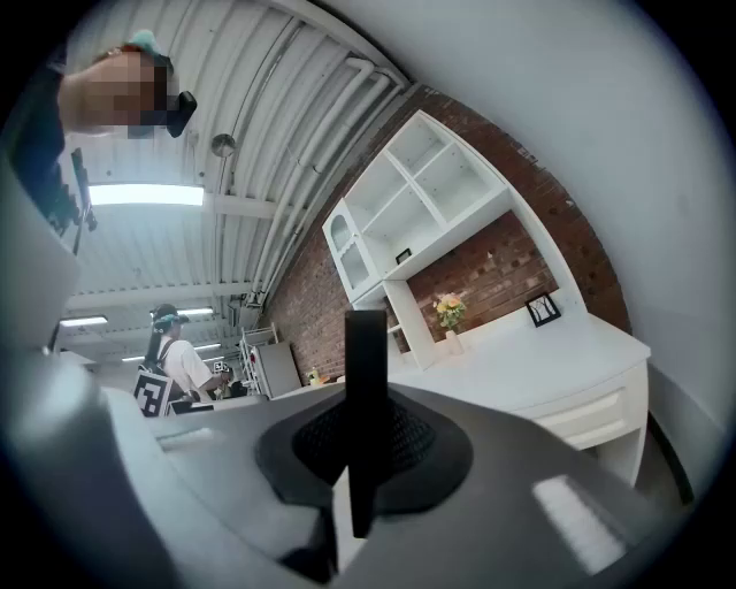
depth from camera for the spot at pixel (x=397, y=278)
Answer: Somewhere near 96 cm.
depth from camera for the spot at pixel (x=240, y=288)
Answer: Somewhere near 291 cm.
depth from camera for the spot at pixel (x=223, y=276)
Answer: Somewhere near 255 cm.
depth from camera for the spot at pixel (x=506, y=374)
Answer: Somewhere near 38 cm.
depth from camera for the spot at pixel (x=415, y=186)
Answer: Somewhere near 71 cm.
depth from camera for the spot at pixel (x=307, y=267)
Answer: Somewhere near 207 cm.
